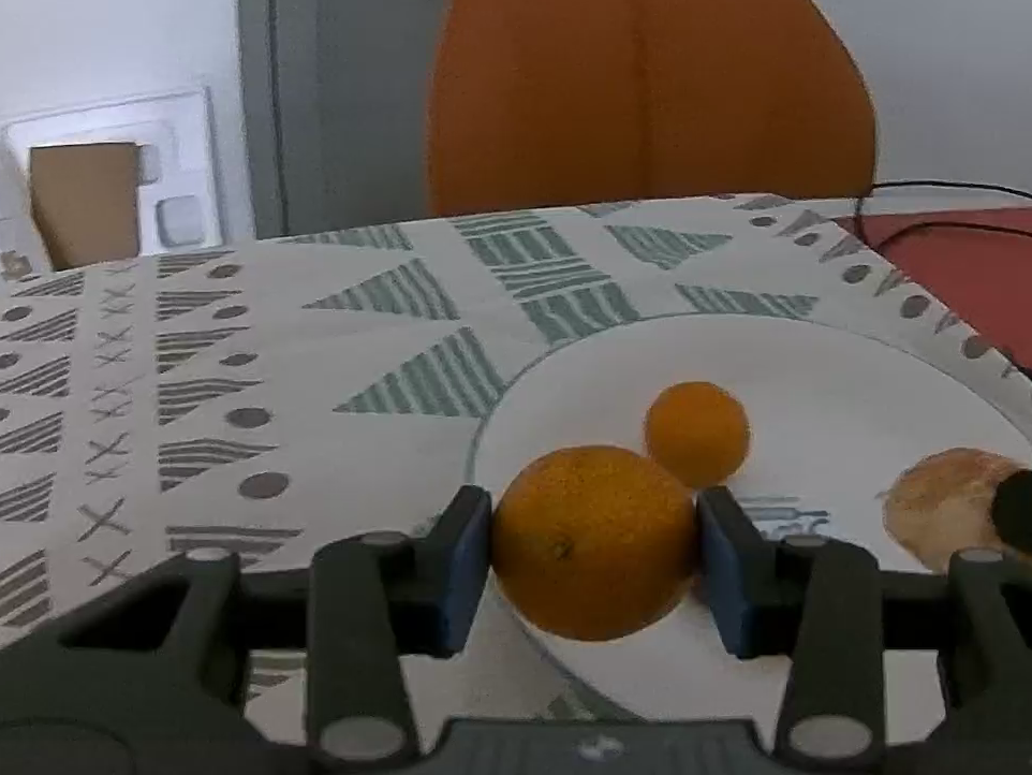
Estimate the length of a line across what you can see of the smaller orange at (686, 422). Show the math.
True size: about 4.0 cm
Edges: (654, 398), (742, 466)
Size in the image = sqrt((742 - 654)^2 + (466 - 398)^2) = 111 px
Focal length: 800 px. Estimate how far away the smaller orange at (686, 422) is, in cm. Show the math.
Depth = focal length * true size / size in the image = 800 * 4.0 / 111 = 28.8 cm
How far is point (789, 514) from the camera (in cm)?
28.2
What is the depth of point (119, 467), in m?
0.265
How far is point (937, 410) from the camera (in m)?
0.299
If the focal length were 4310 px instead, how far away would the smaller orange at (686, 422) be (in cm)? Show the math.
Depth = focal length * true size / size in the image = 4310 * 4.0 / 111 = 155.3 cm
